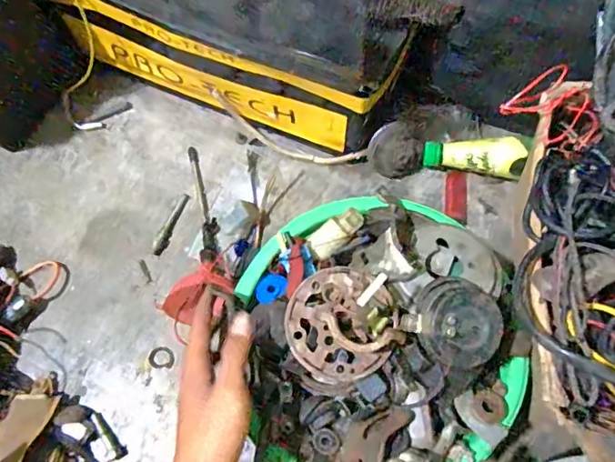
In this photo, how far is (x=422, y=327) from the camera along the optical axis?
1.303ft

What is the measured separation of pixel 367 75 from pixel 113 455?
1.565ft

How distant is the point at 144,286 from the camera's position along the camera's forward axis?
2.024 feet

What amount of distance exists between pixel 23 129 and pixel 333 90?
40.4 cm

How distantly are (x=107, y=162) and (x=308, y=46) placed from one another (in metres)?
0.306

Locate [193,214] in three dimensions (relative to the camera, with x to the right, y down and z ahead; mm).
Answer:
(-140, -21, 644)

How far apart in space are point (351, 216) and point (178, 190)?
0.852 ft

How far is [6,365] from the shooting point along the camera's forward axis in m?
0.572

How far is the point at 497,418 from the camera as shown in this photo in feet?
1.490

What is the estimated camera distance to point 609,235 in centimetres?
37.8

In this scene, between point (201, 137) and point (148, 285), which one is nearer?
point (148, 285)

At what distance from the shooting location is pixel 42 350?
23.03 inches

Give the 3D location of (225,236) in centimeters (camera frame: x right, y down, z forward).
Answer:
(-9.4, 0.6, 60.1)

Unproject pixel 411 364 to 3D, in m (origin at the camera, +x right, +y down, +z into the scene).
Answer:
(0.084, 0.107, 0.422)

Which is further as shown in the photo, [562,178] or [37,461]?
[37,461]

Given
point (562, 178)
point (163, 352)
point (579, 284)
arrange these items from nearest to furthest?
point (579, 284)
point (562, 178)
point (163, 352)

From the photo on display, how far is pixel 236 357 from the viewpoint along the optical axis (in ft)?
1.285

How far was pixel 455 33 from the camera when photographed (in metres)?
0.539

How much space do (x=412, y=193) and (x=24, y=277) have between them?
0.477 meters

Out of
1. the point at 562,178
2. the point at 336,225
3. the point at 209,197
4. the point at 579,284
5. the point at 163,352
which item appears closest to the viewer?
the point at 579,284

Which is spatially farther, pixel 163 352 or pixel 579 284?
pixel 163 352

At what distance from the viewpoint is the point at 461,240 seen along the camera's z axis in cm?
48.5

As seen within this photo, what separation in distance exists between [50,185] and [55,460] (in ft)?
1.066
